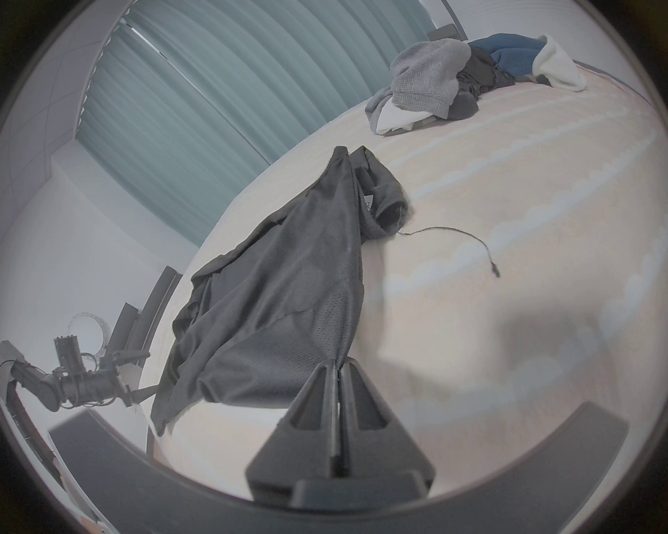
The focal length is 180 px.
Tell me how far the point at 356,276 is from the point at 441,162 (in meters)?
0.147

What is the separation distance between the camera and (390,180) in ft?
0.497

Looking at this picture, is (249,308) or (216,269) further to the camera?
(216,269)

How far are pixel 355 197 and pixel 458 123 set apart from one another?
0.656 feet

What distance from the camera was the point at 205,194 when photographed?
1.561 m

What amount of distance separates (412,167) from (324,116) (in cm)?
138.5

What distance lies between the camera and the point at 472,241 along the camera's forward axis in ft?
0.309

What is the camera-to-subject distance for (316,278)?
0.138m

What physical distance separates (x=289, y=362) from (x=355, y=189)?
14.2 centimetres

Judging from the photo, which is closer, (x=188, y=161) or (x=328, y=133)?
(x=328, y=133)

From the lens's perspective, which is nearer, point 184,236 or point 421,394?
point 421,394

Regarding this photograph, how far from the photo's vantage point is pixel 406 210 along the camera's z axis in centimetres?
12.7

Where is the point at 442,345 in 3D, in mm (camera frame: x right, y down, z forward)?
(54, 39, 77)

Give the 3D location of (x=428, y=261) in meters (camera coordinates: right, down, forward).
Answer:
(0.060, -0.003, 0.106)

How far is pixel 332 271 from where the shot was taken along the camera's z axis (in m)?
0.130

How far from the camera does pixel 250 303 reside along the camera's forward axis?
0.573 ft

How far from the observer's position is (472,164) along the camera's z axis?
0.122 meters

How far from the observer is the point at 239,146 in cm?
124.0

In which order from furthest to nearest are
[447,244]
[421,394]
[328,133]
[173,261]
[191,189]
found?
[173,261] > [191,189] > [328,133] > [447,244] > [421,394]

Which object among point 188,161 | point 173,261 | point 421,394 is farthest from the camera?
point 173,261

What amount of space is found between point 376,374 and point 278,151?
165.6cm

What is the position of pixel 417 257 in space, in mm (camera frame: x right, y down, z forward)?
(56, -7, 112)

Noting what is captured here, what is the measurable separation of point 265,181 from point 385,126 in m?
0.609
